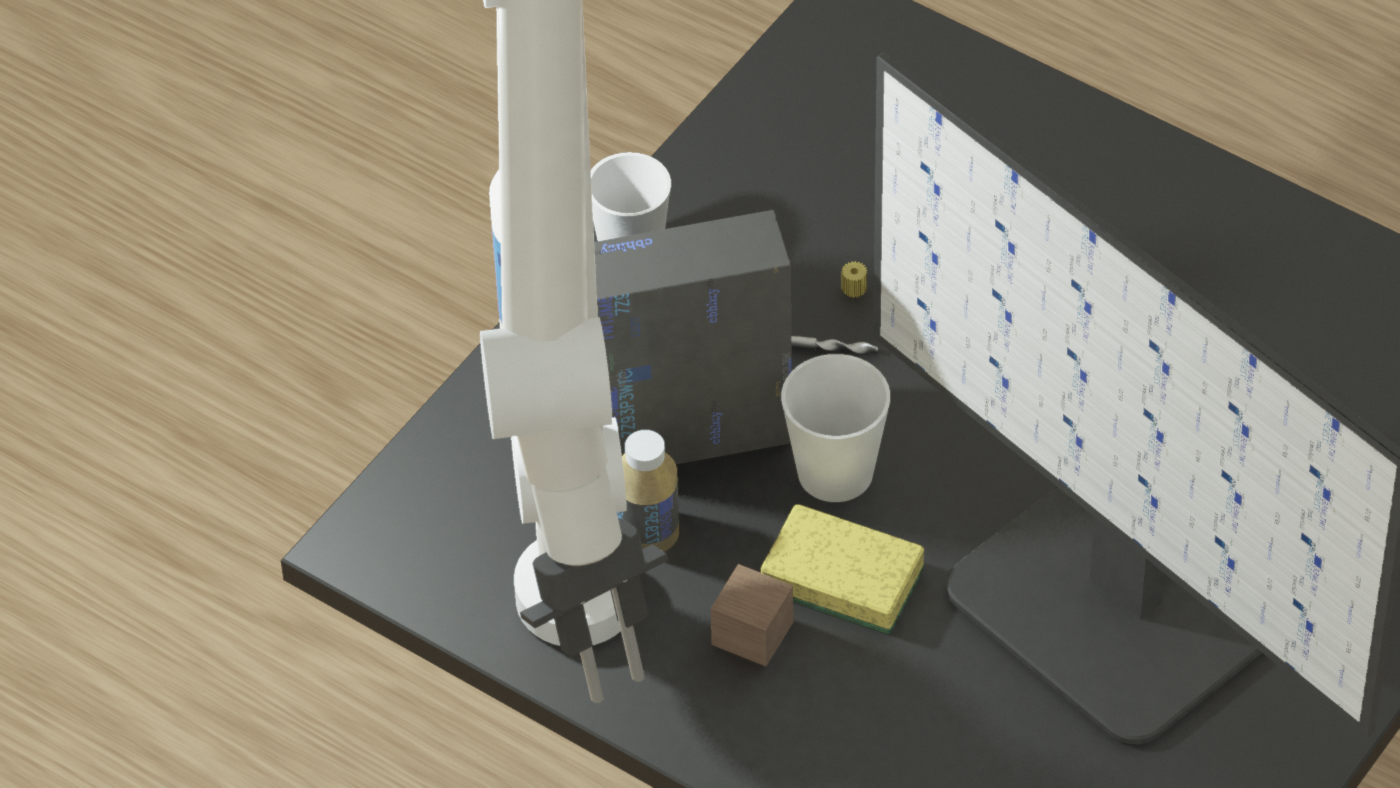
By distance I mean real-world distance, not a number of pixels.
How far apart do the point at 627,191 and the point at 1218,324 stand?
2.377 ft

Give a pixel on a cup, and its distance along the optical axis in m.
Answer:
(835,423), 3.944 m

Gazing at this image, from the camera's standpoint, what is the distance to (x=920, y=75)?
421.1 centimetres

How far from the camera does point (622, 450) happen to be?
392.3cm

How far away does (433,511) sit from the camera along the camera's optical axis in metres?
3.93

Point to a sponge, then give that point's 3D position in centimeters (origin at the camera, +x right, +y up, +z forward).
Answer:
(845, 568), at (11.3, -13.5, 384.9)

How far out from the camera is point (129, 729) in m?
4.54

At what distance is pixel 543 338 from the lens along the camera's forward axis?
10.589ft

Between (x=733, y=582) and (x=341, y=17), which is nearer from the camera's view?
(x=733, y=582)

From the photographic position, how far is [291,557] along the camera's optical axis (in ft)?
12.80

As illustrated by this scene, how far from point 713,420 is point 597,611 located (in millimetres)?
198

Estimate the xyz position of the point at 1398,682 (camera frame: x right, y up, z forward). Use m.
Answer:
(0.535, -0.221, 3.807)

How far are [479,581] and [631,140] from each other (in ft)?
3.85

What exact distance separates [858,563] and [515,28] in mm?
755

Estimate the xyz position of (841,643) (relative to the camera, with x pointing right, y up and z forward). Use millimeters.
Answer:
(109, -193, 3840)

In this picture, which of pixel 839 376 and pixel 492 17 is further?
pixel 492 17

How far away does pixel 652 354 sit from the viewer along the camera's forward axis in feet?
12.60

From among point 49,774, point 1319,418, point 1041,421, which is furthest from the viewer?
point 49,774

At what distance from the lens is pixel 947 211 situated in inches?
145.27
